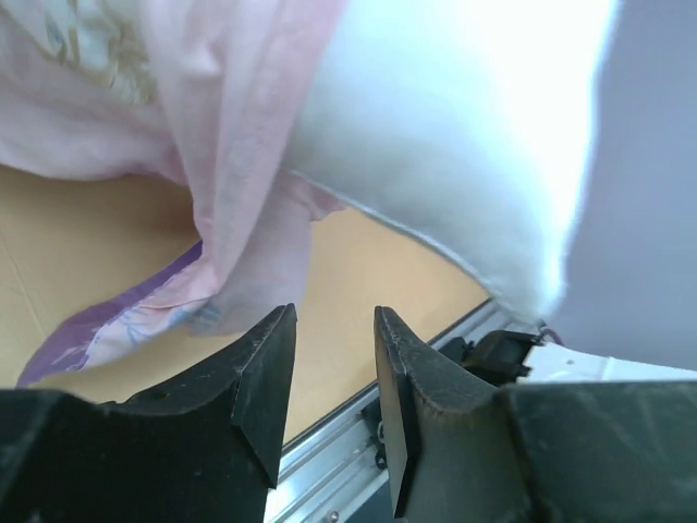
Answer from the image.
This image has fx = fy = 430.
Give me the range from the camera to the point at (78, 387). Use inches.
12.4 inches.
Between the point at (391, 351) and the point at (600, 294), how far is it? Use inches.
25.2 inches.
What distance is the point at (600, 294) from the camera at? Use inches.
24.8 inches.
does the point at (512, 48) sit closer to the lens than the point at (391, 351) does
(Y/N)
N.
